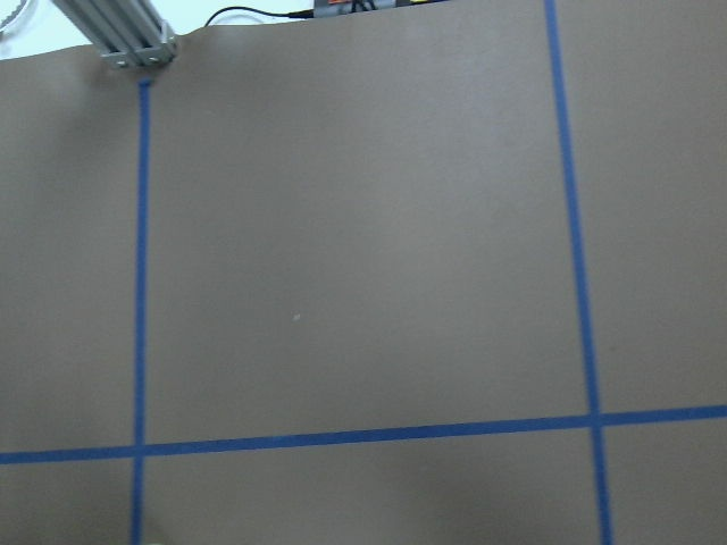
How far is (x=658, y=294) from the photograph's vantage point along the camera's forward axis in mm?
452

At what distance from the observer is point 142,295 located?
48.7 centimetres

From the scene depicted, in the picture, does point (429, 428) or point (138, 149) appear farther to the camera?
point (138, 149)

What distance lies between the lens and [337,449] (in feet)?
1.476

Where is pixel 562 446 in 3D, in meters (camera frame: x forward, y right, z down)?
(0.437, 0.166, 0.147)

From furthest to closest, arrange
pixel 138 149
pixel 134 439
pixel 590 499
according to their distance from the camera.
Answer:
1. pixel 138 149
2. pixel 134 439
3. pixel 590 499

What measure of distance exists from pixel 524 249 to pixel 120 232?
377 millimetres

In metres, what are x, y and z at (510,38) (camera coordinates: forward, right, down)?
(0.503, 0.141, -0.223)

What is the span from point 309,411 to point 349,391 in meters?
0.039

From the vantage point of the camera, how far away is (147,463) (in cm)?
46.1

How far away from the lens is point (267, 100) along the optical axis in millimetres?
511

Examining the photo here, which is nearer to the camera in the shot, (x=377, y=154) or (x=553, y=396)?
(x=553, y=396)

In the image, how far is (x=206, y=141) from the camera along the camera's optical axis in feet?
1.670

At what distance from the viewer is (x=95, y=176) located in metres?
0.512

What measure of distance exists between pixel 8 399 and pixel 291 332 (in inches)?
10.62

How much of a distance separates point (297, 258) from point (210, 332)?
4.05 inches

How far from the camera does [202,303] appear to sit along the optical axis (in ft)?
1.580

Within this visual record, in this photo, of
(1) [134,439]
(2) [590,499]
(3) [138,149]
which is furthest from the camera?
(3) [138,149]

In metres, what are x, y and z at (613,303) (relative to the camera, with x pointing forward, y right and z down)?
(0.454, 0.217, 0.029)

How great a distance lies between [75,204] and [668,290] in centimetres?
55.2

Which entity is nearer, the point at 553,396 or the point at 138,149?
the point at 553,396

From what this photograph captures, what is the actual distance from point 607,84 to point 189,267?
1.395 feet

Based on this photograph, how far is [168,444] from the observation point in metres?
0.462
